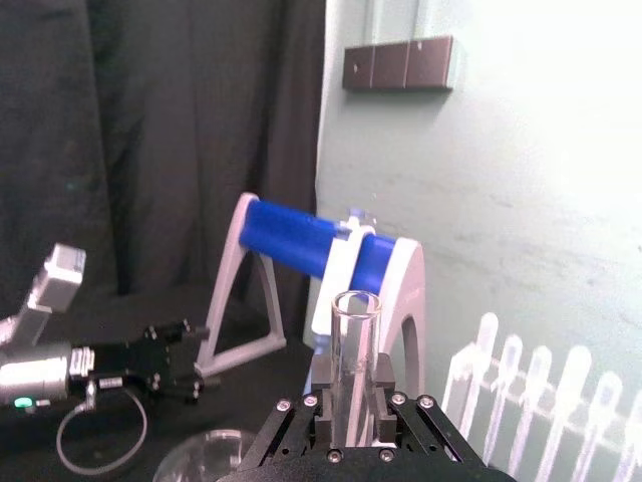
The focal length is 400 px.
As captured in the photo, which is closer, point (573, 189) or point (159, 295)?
point (573, 189)

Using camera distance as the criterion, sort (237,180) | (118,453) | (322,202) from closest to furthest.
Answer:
(118,453) → (237,180) → (322,202)

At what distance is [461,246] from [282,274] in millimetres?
482

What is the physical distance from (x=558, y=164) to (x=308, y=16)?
24.25 inches

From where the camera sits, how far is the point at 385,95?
0.86 m

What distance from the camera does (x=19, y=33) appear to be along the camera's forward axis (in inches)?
23.73

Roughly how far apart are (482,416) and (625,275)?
40.1cm

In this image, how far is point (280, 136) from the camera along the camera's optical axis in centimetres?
94.4

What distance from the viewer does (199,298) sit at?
846 millimetres

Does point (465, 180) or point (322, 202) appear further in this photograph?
point (322, 202)

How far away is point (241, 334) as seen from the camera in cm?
72.9

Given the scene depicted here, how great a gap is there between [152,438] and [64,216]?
1.502ft

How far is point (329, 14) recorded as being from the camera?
923mm

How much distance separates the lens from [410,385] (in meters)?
0.49

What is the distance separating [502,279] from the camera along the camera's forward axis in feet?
2.43

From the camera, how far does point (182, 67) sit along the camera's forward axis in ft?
2.55

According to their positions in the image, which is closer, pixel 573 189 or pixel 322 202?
pixel 573 189

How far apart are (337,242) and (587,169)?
46.5cm

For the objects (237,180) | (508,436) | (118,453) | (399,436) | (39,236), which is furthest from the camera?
(237,180)

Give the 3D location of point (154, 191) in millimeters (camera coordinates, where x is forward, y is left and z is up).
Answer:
(820, 343, 105)

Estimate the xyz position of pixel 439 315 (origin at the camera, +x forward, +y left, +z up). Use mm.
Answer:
(851, -258, -160)

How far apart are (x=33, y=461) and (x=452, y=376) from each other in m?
0.45

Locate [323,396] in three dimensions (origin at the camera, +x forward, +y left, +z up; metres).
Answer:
(0.139, -0.001, -0.054)
